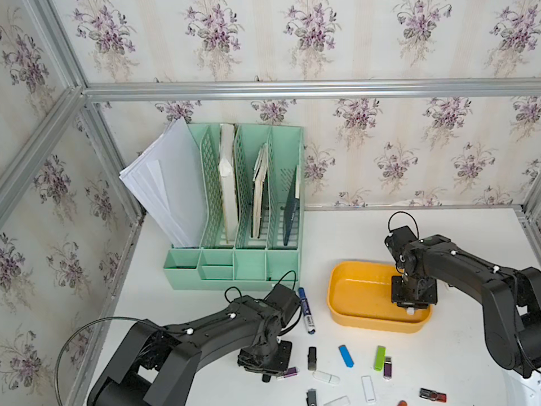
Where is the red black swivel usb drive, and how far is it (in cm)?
(423, 393), 87.6 cm
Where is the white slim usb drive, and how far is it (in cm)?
(370, 395), 87.3 cm
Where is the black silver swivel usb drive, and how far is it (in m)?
(311, 396), 0.878 m
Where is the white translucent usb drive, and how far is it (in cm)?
(338, 402), 86.7 cm
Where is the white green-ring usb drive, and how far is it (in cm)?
(326, 377), 90.2 cm
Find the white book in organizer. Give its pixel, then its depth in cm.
(229, 186), 98.0 cm
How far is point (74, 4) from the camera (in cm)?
83.2
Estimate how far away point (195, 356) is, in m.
0.478
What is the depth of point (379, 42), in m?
0.919
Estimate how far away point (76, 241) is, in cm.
97.2
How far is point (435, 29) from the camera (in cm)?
90.2
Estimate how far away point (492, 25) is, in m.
0.894
